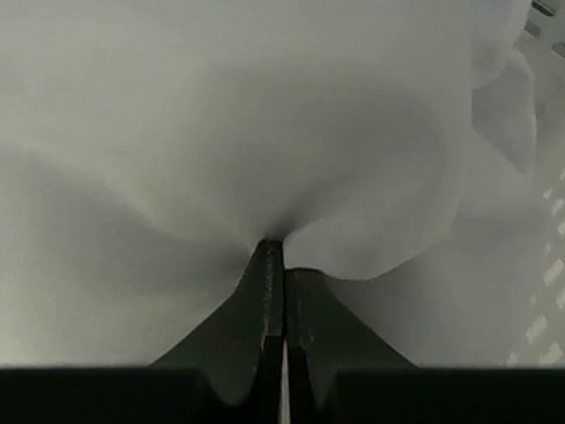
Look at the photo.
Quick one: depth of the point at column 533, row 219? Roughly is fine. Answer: ~7 inches.
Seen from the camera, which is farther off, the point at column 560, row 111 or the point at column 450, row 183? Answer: The point at column 560, row 111.
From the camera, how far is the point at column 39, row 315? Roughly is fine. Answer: ~6 inches.
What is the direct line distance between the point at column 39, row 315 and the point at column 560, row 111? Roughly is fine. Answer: ~6 inches.
